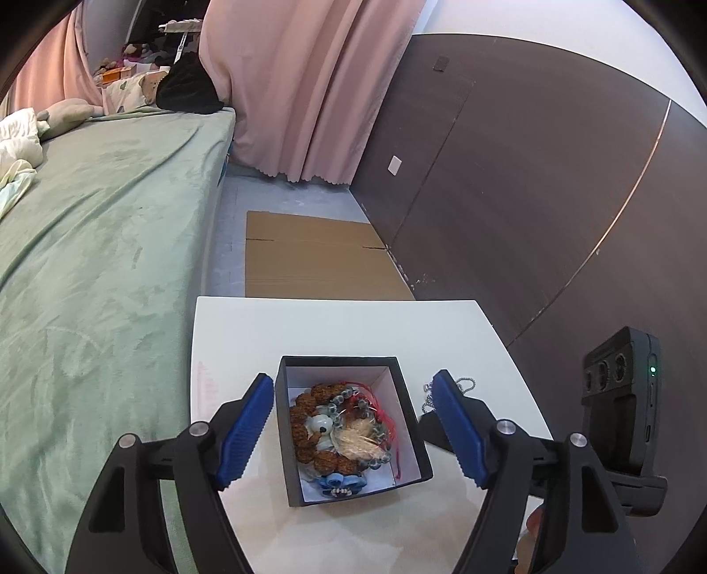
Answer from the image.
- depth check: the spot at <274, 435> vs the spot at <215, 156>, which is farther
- The spot at <215, 156>.
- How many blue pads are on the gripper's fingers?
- There are two blue pads.
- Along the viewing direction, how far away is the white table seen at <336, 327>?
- 31.9 centimeters.
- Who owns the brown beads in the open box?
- I can't tell from the photo who owns them.
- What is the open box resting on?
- A white table
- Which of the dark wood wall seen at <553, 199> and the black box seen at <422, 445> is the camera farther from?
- The dark wood wall.
